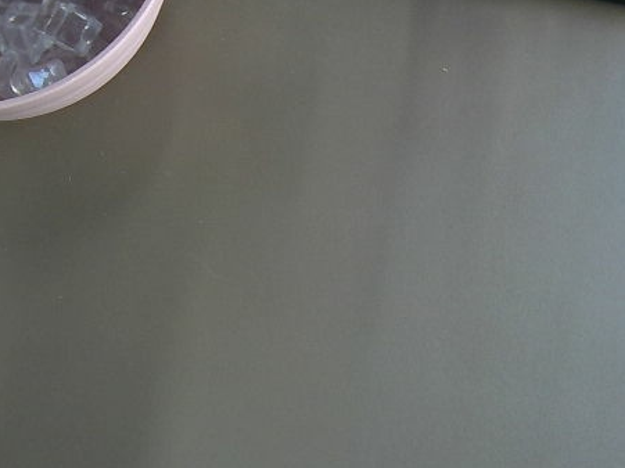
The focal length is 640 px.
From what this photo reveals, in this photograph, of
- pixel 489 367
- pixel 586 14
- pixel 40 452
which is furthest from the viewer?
pixel 586 14

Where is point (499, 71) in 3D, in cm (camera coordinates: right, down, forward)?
(11.3, -9.8, 40.2)

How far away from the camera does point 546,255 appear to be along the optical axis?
39.0cm

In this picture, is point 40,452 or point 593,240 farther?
point 593,240

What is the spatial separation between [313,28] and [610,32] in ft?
0.596

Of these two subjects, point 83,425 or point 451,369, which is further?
point 451,369

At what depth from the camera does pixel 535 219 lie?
0.392 metres

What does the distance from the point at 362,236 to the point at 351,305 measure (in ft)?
0.136

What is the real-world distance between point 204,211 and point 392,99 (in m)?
0.132

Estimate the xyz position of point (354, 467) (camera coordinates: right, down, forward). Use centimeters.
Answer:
(2.4, 13.3, 36.4)

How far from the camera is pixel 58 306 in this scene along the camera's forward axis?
0.359m

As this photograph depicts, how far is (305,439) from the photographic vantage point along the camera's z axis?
0.363 metres

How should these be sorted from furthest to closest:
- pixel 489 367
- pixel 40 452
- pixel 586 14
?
1. pixel 586 14
2. pixel 489 367
3. pixel 40 452

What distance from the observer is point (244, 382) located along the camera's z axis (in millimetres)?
364

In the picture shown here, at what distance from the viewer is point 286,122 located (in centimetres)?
38.5

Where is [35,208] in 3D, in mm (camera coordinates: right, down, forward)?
(-162, -15, 365)

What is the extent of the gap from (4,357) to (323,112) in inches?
9.23

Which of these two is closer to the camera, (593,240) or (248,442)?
(248,442)

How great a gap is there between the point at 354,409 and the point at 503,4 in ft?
0.856

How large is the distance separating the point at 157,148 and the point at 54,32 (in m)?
0.086

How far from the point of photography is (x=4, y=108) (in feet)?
0.920

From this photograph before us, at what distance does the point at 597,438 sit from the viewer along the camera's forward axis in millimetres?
379

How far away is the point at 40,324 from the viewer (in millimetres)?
357
